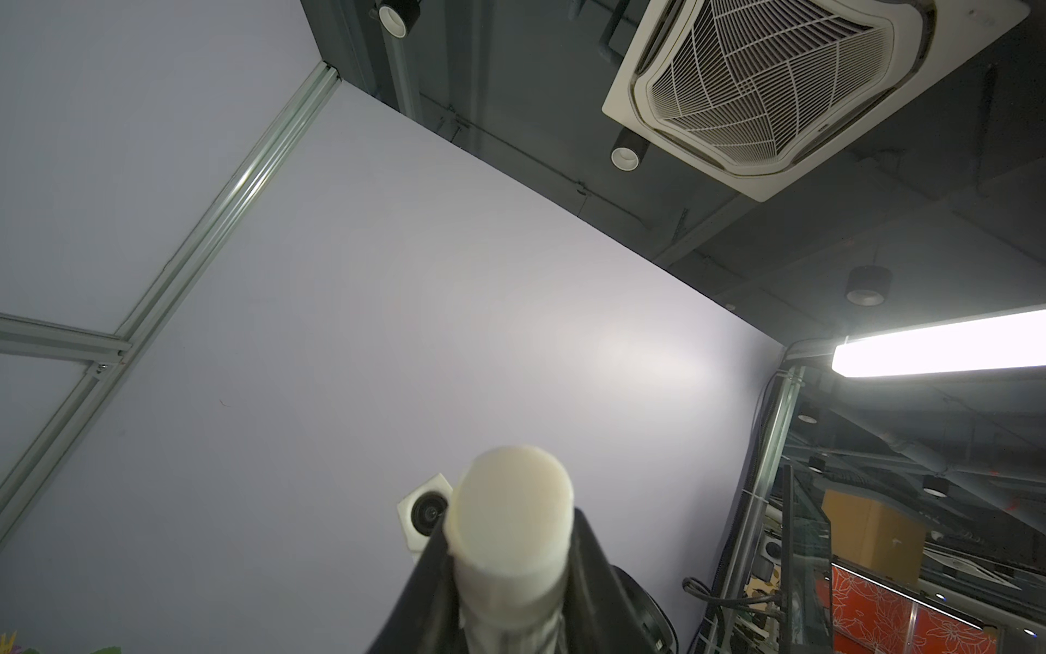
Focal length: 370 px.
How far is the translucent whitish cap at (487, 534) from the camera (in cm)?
7.4
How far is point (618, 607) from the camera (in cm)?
6.4
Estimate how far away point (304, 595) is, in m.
0.54
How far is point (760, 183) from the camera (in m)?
1.87
